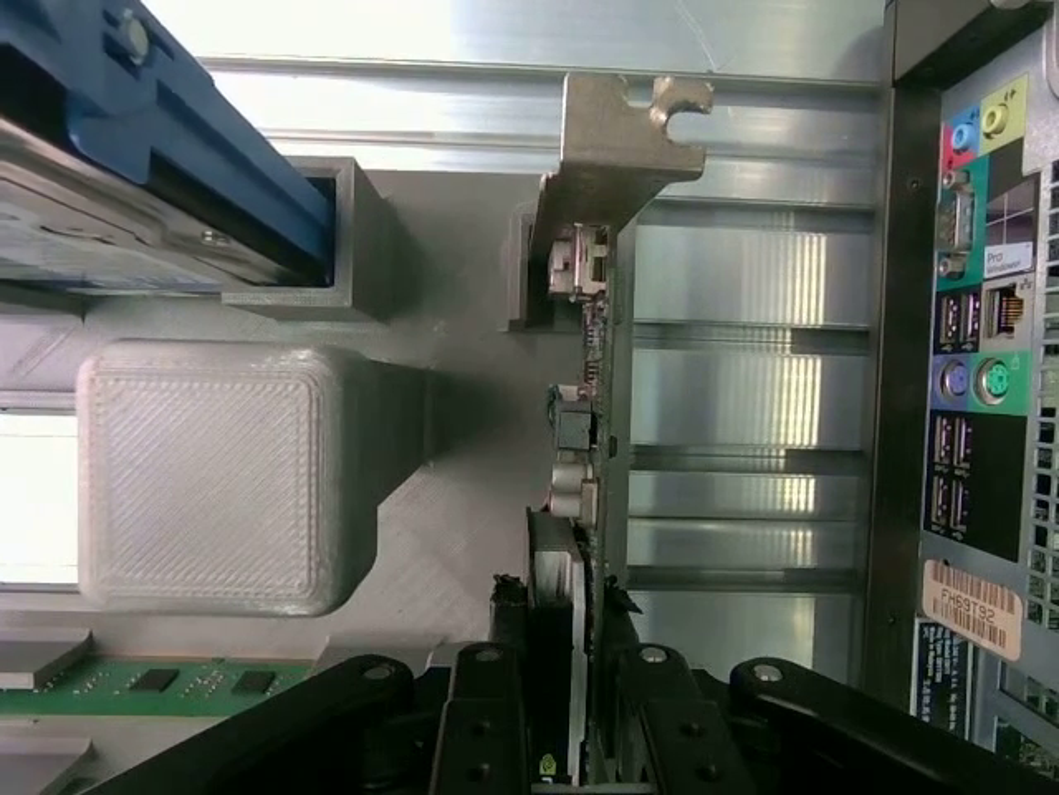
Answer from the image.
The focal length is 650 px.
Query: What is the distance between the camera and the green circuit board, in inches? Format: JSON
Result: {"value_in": 7.4}
